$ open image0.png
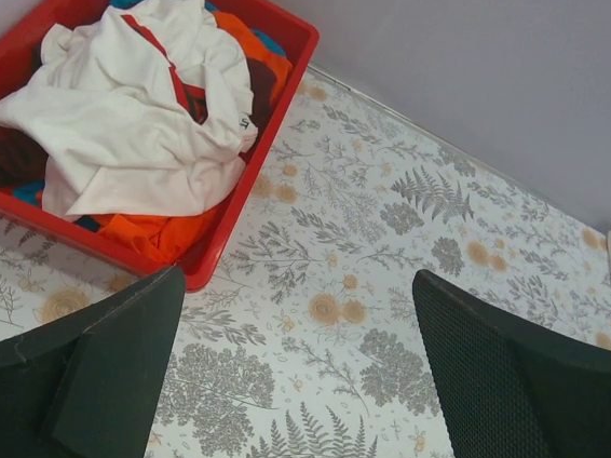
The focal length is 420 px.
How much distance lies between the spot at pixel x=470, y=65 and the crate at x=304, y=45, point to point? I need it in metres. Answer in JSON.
{"result_m": 0.255}
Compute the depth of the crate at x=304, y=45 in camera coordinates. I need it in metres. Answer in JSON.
{"result_m": 0.613}
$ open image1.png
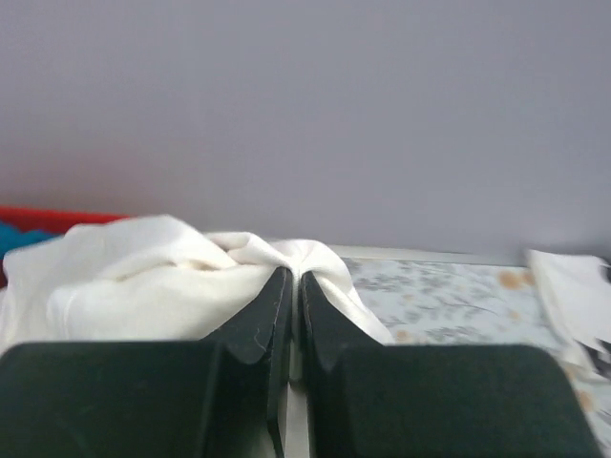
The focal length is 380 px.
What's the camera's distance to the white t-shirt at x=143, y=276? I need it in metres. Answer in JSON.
{"result_m": 0.151}
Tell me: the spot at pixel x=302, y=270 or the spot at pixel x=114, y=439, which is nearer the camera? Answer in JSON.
{"result": "spot at pixel x=114, y=439"}
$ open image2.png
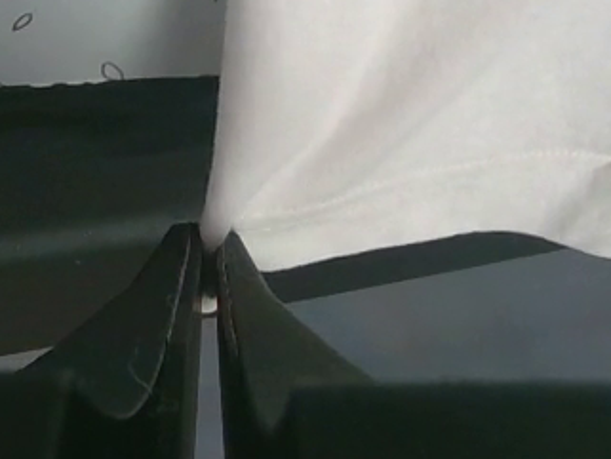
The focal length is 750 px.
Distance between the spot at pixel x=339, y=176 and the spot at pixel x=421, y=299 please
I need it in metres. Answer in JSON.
{"result_m": 0.182}
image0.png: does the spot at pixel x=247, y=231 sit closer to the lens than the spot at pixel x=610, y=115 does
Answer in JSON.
{"result": true}
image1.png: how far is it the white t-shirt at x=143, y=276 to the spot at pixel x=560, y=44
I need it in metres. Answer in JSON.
{"result_m": 0.480}
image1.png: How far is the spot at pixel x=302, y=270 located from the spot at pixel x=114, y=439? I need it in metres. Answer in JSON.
{"result_m": 0.117}
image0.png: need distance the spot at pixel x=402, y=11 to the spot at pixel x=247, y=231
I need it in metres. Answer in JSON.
{"result_m": 0.385}
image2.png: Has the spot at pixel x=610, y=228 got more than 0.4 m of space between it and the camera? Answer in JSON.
{"result": false}
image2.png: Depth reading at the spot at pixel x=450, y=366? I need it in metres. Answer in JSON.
{"result_m": 0.441}
